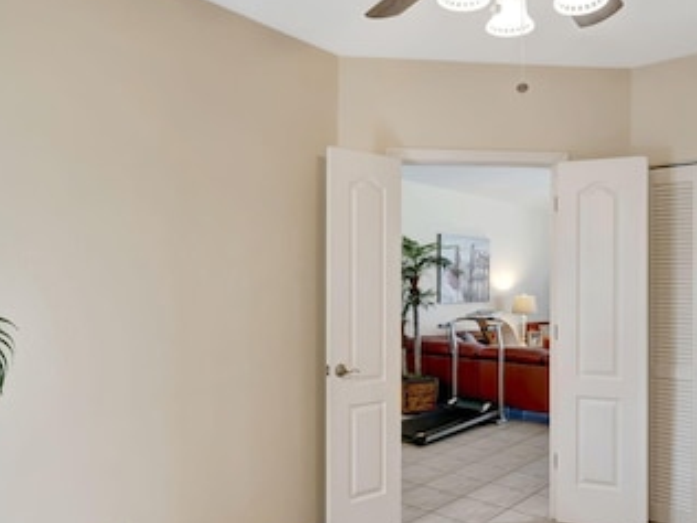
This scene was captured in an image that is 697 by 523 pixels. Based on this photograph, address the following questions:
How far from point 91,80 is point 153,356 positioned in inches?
43.1

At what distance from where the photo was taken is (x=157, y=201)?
2622 mm

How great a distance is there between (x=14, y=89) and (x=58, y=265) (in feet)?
2.04

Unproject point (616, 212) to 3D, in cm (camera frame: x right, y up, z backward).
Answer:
(148, 26, -324)

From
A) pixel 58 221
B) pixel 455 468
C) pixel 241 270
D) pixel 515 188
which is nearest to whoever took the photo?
pixel 58 221

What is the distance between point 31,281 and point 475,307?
21.5 ft

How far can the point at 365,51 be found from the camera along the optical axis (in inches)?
131

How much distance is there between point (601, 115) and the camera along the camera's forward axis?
11.3 feet

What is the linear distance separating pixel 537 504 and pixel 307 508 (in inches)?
56.8

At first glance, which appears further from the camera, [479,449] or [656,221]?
[479,449]

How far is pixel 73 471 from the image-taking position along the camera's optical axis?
2.34 m

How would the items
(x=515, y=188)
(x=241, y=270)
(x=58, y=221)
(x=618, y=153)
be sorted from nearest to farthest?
(x=58, y=221), (x=241, y=270), (x=618, y=153), (x=515, y=188)

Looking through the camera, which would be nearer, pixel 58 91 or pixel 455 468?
pixel 58 91

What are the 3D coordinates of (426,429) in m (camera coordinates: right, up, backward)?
(0.72, -1.49, -5.33)

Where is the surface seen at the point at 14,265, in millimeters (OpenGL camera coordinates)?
(-1139, -20, -2236)

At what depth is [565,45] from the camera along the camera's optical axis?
3131 mm

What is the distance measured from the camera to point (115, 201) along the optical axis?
8.17ft

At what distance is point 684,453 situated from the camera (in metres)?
3.18

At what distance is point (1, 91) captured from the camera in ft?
7.30

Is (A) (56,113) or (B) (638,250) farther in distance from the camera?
(B) (638,250)

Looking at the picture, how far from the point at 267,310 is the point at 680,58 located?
2611 millimetres

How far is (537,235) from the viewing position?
9.28 meters

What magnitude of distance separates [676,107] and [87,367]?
319 centimetres
